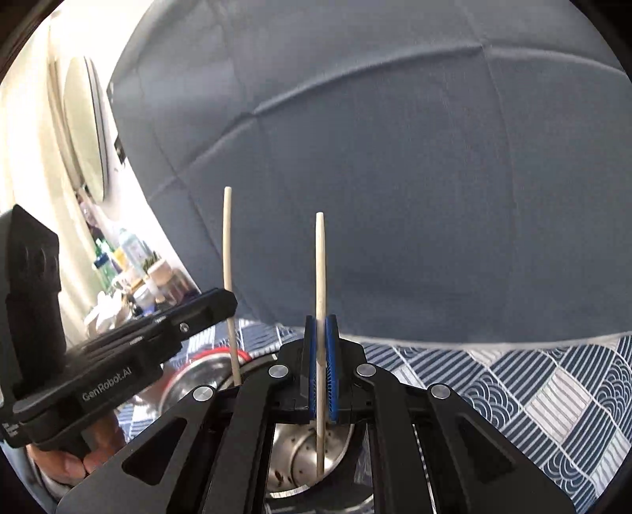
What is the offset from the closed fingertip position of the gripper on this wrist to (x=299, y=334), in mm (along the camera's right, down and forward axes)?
(-27, 84, 271)

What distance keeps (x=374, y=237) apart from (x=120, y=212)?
29.11 inches

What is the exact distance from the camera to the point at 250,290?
40.5 centimetres

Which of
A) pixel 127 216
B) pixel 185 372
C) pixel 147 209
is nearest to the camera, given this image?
pixel 185 372

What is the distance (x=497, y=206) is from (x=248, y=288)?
0.373 metres

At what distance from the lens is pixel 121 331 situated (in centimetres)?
12.2

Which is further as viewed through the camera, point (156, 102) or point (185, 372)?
point (185, 372)

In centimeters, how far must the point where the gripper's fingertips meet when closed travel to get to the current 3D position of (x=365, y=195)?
13.2

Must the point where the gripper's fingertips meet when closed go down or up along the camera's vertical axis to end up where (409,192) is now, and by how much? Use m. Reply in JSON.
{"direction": "up", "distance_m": 0.095}

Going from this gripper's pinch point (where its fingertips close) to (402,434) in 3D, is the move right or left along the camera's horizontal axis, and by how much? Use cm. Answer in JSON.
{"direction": "right", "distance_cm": 2.2}

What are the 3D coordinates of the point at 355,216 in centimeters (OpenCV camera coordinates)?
(3.9, -4.4, 22.6)

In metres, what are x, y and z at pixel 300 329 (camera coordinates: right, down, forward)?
(-0.025, 0.113, 0.405)

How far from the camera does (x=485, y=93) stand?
10.7 centimetres

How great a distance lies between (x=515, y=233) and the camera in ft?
0.506

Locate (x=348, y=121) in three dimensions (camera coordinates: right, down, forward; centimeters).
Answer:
(2.8, -11.4, 17.3)

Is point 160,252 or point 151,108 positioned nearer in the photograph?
point 151,108

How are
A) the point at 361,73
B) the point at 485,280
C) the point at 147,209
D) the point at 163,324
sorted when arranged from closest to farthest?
the point at 163,324, the point at 361,73, the point at 485,280, the point at 147,209

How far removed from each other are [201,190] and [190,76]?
0.542 feet

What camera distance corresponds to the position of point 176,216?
39.2 centimetres

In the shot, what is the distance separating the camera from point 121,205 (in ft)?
1.726

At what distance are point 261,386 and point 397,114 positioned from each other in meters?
0.190

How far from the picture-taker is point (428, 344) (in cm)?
28.4

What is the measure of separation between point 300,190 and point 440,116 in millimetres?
149

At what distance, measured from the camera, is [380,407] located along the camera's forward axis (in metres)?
0.059

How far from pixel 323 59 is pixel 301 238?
0.190 metres

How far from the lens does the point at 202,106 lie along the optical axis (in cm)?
22.1

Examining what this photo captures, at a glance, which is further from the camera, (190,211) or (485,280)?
(190,211)
